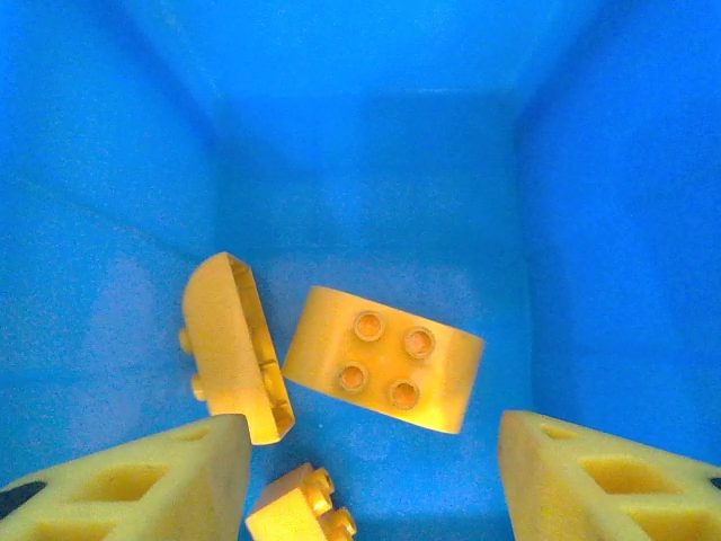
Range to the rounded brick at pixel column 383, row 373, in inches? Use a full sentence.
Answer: The rounded brick at pixel column 383, row 373 has a depth from the camera of 5.3 in.
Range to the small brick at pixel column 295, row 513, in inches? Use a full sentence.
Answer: The small brick at pixel column 295, row 513 has a depth from the camera of 5.3 in.
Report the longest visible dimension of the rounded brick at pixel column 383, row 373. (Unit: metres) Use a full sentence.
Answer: Measured along its longest side, the rounded brick at pixel column 383, row 373 is about 0.059 m.
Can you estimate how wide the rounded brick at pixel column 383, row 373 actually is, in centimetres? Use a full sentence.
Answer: A gripper closing on the rounded brick at pixel column 383, row 373 needs an opening of about 3.1 cm.
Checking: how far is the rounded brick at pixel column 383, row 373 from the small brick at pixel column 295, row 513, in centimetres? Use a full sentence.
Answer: The estimated distance from the small brick at pixel column 295, row 513 to the rounded brick at pixel column 383, row 373 is 5.1 cm.
